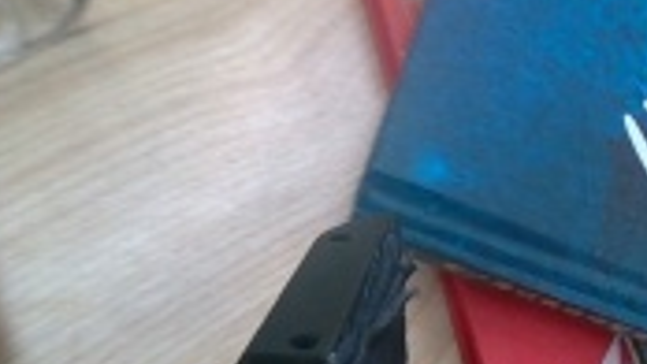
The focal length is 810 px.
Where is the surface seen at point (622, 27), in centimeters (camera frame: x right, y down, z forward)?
(6.0, -3.2, 15.8)

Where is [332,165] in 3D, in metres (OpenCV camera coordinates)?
(0.003, -0.003, 0.174)

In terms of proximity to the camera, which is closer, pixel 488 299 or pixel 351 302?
pixel 351 302

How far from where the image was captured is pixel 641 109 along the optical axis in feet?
0.502

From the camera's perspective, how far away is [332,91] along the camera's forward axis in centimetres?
17.9

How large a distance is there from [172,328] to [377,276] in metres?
0.081

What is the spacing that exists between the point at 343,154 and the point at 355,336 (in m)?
0.099

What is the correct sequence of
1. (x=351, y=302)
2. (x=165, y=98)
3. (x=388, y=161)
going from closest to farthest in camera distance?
(x=351, y=302) < (x=388, y=161) < (x=165, y=98)

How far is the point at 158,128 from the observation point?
0.172m

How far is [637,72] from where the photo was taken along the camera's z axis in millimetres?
156

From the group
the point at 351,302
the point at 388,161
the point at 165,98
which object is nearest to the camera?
the point at 351,302

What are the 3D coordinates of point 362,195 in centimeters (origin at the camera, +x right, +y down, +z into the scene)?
(0.7, 0.2, 14.3)

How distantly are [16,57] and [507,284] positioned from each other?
0.341ft

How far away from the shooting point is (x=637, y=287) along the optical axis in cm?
14.1

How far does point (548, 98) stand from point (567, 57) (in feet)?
0.033

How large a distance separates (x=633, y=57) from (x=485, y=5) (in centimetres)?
3.2

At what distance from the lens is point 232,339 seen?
0.160m

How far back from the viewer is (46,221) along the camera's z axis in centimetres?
16.4

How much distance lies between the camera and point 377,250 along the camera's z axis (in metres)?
0.092

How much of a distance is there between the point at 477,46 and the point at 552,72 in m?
0.015

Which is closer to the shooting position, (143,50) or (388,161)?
(388,161)

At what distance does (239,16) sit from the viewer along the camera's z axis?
0.597ft
